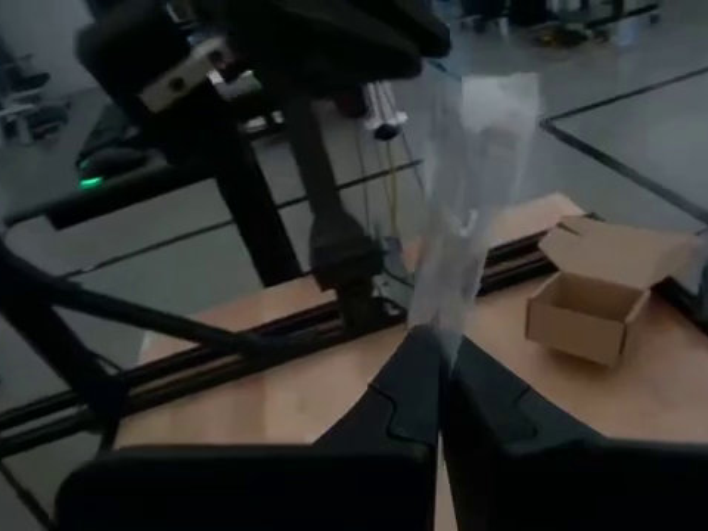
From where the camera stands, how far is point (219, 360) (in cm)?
68.2

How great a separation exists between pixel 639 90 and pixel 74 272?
3.41 m

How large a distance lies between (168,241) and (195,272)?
45.9 cm

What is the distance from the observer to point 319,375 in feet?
2.05

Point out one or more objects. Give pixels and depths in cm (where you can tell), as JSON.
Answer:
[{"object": "clear plastic bag", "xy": [475, 192]}, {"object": "small cardboard box", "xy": [593, 301], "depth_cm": 56.0}]

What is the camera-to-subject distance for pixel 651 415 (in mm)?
459

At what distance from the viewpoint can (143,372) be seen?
68.9 centimetres

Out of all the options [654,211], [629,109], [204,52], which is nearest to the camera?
[204,52]

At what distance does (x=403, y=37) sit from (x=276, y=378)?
0.54 metres

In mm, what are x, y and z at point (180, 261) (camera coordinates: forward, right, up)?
(2470, -870, 18)

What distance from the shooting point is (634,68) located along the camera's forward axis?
3.04 m

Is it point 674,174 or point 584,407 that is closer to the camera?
point 584,407

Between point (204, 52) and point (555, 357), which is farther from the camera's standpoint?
point (555, 357)

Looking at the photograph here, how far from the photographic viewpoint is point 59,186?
35.50 inches

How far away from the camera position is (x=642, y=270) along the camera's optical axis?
21.68 inches

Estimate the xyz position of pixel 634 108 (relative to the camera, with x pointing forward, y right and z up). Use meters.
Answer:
(2.606, 1.596, 0.893)

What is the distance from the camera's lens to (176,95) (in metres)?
0.21

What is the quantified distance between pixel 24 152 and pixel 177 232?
7.728 ft
